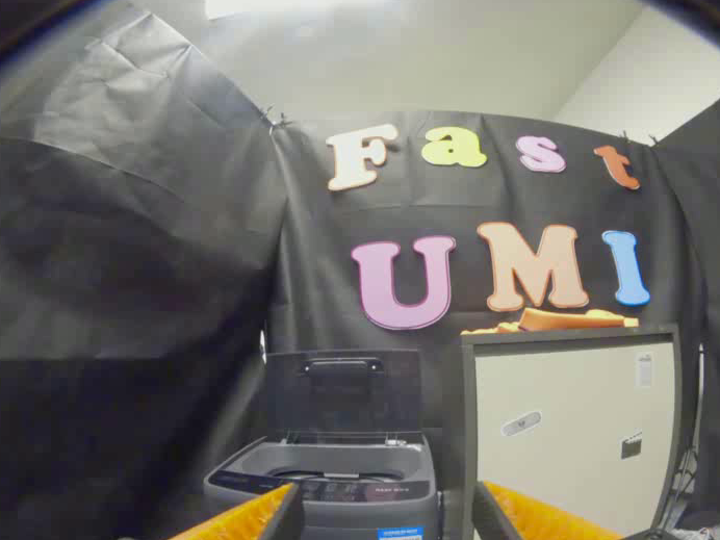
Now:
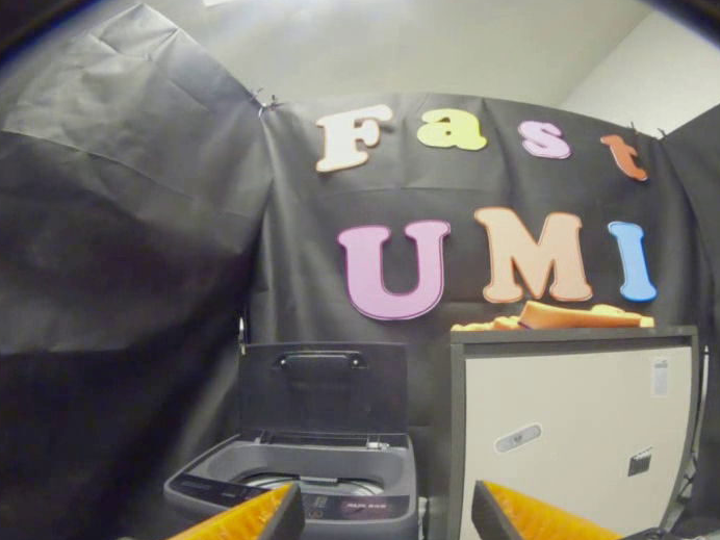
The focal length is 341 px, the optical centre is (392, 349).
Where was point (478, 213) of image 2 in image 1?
[480, 228]
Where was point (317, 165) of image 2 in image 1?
[329, 184]
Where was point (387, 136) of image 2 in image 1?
[393, 155]
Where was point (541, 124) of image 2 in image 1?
[537, 138]
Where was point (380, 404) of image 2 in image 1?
[396, 405]
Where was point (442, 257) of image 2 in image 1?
[449, 270]
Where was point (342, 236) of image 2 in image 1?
[355, 252]
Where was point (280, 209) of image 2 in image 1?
[295, 227]
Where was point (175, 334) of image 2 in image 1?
[205, 343]
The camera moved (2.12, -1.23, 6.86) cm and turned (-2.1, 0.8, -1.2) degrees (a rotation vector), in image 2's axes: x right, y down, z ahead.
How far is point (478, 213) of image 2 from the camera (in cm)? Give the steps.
Same point in image 1: (480, 228)
Lens distortion: too large to triangulate
Depth by eye: about 83.8 cm
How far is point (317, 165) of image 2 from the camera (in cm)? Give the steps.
Same point in image 1: (329, 184)
Lens distortion: too large to triangulate
Depth by eye: about 86.8 cm
